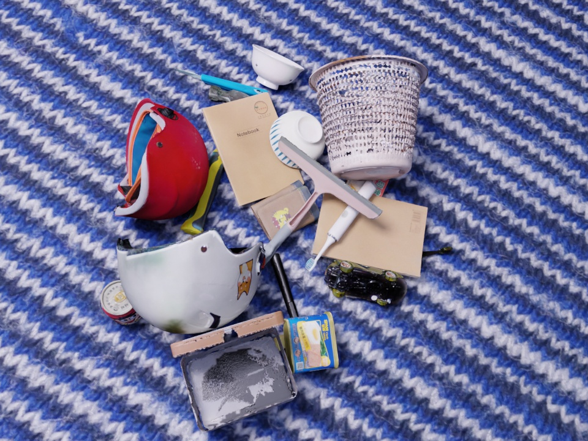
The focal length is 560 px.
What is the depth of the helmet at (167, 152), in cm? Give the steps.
Edges: (150, 99), (150, 220)
Actual size parallel to the image plane: about 22.3 cm
Size in the image = 220 - 99 = 121 px
Distance = focal length * actual size / size in the image = 560 * 22.3 / 121 = 103.2 cm
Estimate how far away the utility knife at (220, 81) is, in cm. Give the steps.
Edges: (174, 69), (266, 92)
Actual size parallel to the image plane: about 20.0 cm
Size in the image = sqrt((266 - 174)^2 + (92 - 69)^2) = 95 px
Distance = focal length * actual size / size in the image = 560 * 20.0 / 95 = 117.9 cm
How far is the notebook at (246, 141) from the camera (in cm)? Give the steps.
Edges: (235, 101), (271, 195)
Actual size parallel to the image plane: about 20.3 cm
Size in the image = sqrt((271 - 235)^2 + (195 - 101)^2) = 101 px
Distance = focal length * actual size / size in the image = 560 * 20.3 / 101 = 112.6 cm
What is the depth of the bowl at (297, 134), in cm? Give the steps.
Edges: (297, 110), (297, 168)
Actual size parallel to the image plane: about 11.7 cm
Size in the image = 168 - 110 = 58 px
Distance = focal length * actual size / size in the image = 560 * 11.7 / 58 = 113.0 cm
